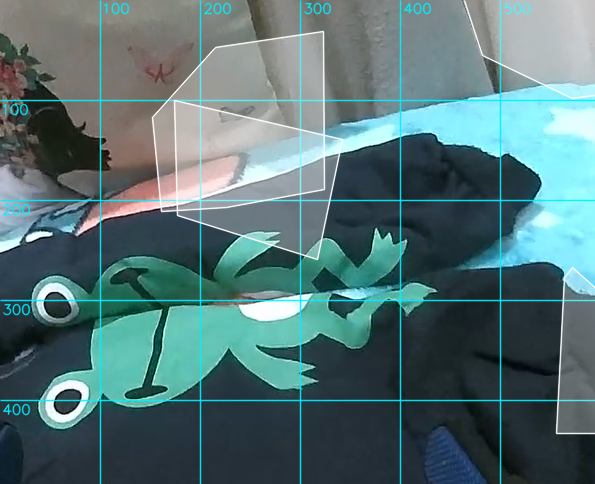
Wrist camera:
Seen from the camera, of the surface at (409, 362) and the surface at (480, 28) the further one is the surface at (480, 28).
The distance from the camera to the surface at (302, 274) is 9 in.
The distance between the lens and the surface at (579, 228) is 8 in.
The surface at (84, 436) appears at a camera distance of 7 in.
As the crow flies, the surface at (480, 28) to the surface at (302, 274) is 10 in.
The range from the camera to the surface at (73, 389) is 8 in.
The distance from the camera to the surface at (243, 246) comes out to 9 in.
